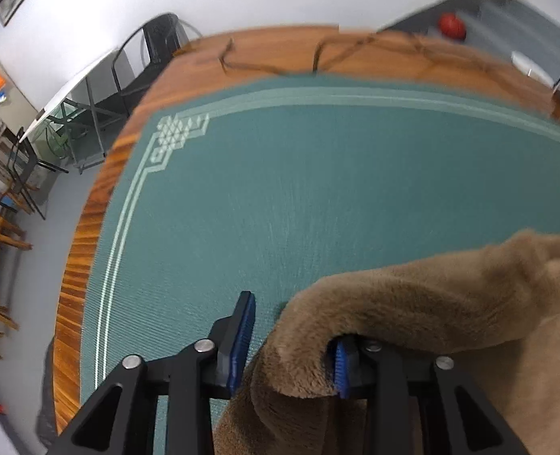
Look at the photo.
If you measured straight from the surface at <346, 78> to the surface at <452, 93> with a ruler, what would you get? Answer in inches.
~4.8 in
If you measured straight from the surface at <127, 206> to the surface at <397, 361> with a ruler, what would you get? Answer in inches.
~9.2 in
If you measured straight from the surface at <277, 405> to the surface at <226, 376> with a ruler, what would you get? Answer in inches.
~1.2 in
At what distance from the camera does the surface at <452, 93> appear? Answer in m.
~0.193 m
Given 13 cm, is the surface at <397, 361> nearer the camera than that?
yep
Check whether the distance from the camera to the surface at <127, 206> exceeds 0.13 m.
yep
